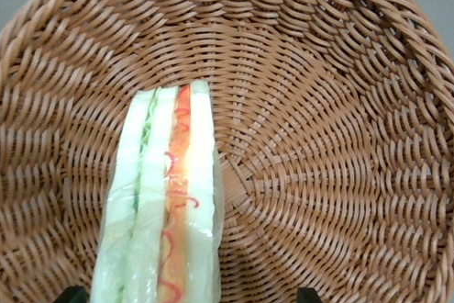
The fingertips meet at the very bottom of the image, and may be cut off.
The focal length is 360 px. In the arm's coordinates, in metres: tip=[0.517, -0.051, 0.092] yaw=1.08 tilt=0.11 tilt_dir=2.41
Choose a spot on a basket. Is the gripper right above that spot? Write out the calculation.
Basket: at (348, 140)
Going straight down, the gripper lands at: (194, 293)
Offset right in the image ~ 0.099 m
Offset up in the image ~ 0.072 m
Image right, in the arm's axes = (cos(yaw), sin(yaw)) = (cos(1.08), sin(1.08)) = (0.471, 0.882)
Image up, in the arm's axes = (-sin(yaw), cos(yaw)) = (-0.882, 0.471)
Move = offset right * image right + offset up * image up = 0.099 * (0.471, 0.882) + 0.072 * (-0.882, 0.471) = (-0.017, 0.121) m
Goal = tip + move = (0.517, -0.051) + (-0.017, 0.121) = (0.500, 0.070) m
Distance to move = sqrt((-0.017)**2 + 0.121**2) = 0.122 m
Lined up (within 0.02 m)? 0.122 >= 0.02, so no
